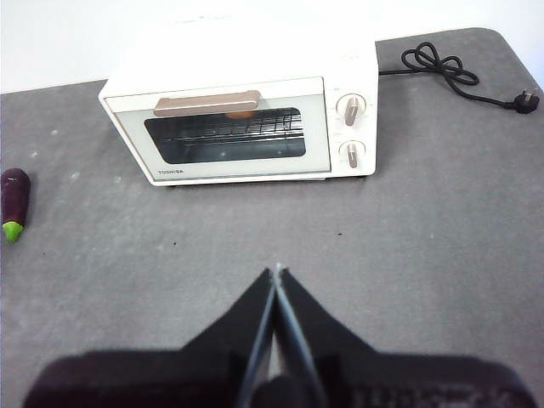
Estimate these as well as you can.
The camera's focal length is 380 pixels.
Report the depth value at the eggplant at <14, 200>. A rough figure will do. 65 cm from the camera.
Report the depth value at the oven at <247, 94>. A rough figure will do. 47 cm from the camera.
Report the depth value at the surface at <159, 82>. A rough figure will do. 49 cm from the camera.
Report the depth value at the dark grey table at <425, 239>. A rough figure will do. 52 cm from the camera.
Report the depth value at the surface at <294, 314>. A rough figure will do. 10 cm from the camera.
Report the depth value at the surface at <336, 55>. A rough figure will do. 47 cm from the camera.
